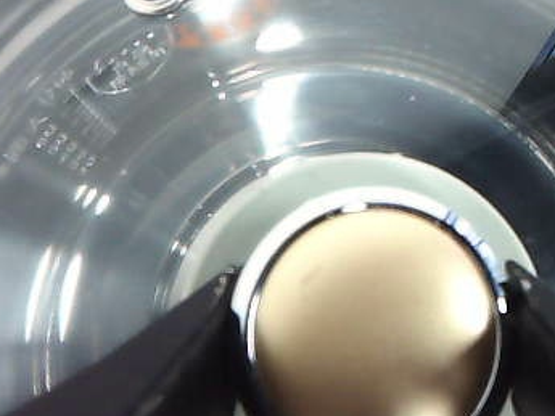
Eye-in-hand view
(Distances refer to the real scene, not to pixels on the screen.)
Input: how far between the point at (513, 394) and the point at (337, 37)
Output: ~116 millimetres.
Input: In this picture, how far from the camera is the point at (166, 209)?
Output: ~213 millimetres.
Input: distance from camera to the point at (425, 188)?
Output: ~136 millimetres.
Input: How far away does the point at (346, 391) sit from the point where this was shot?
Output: ~116 millimetres.
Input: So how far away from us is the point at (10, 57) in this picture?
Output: ~193 millimetres.
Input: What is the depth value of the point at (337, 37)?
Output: ~204 millimetres.
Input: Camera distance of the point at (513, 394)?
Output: ~124 millimetres.
